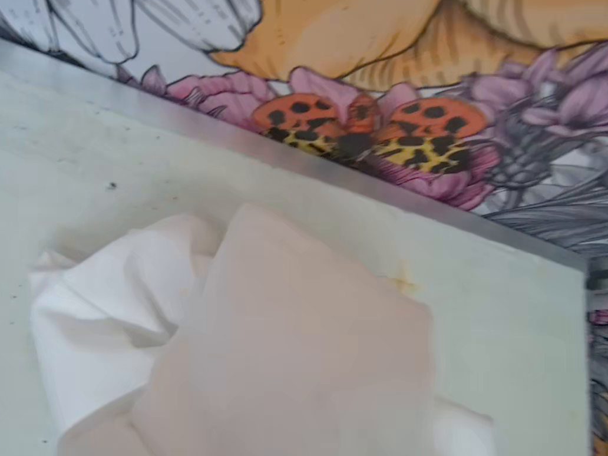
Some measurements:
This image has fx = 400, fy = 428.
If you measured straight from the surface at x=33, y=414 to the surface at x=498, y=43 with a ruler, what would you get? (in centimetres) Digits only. 27
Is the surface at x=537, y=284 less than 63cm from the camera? Yes.
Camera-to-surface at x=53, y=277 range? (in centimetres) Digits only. 17
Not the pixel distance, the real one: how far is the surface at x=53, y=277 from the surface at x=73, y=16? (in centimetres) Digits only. 13
